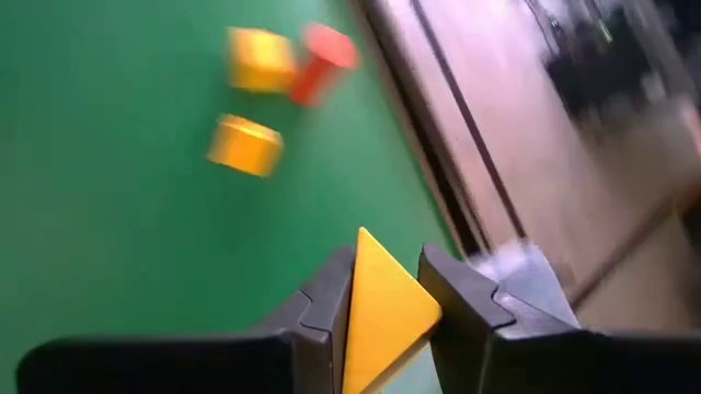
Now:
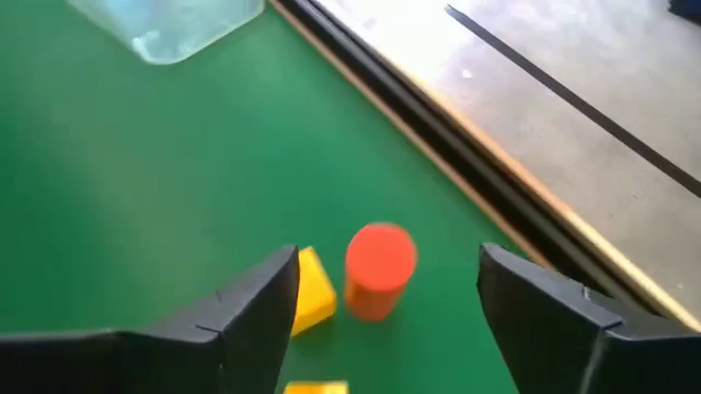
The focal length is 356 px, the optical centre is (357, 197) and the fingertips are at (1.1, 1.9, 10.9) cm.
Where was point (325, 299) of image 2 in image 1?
[280, 64]
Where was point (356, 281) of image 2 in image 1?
[315, 54]
